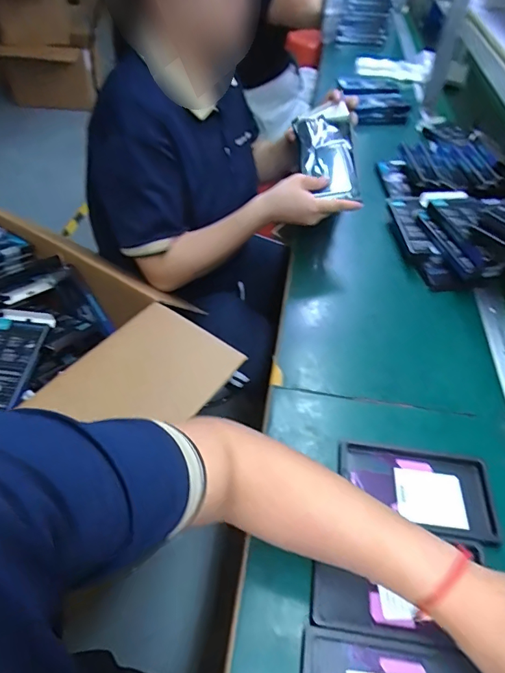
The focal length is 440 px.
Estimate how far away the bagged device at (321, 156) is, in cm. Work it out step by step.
Endpoints: (320, 105), (330, 199)
Actual size ≈ 15.7 cm
Size in pixels = √((330 − 320)² + (199 − 105)²) = 95 px
Depth = focal length × actual size ÷ size in pixels = 440 × 15.7 ÷ 95 = 72.7 cm
